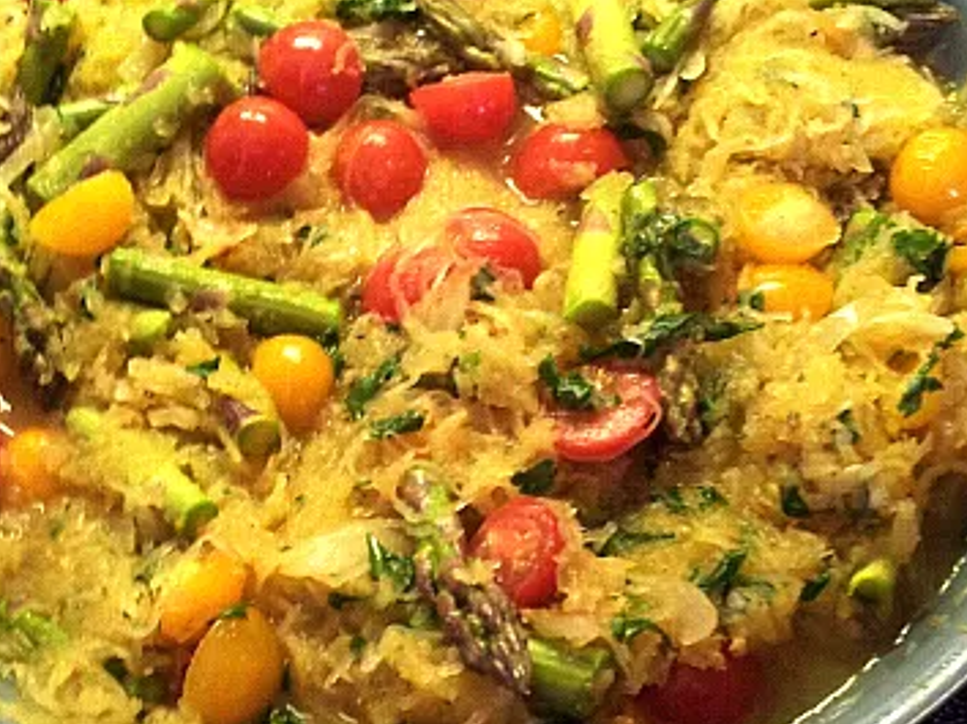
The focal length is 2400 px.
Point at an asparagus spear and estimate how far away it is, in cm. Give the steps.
Position in the image: (222, 293)
Endpoints: (105, 266), (340, 321)
Size in pixels = √((340 - 105)² + (321 - 266)²) = 241 px
Actual size ≈ 5.5 cm
Depth = focal length · actual size / size in pixels = 2400 · 5.5 / 241 = 54.8 cm
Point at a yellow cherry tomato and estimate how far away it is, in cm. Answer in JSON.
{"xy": [233, 670], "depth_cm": 49.1}
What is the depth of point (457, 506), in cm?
49.9
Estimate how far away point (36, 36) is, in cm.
57.8
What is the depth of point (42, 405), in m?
0.551
